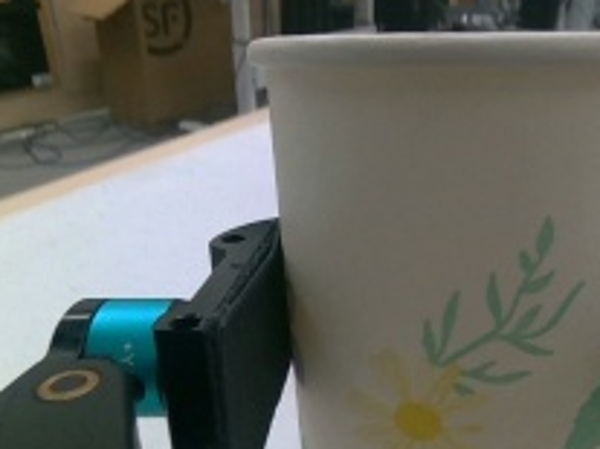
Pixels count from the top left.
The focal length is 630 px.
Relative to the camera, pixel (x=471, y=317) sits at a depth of 7 cm.
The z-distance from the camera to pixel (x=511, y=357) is 7 cm.
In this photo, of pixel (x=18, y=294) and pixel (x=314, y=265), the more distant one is pixel (x=18, y=294).
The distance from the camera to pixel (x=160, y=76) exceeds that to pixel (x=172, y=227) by 208 cm.
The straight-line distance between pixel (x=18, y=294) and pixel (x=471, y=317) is 34 cm.
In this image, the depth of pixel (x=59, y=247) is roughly 42 cm.
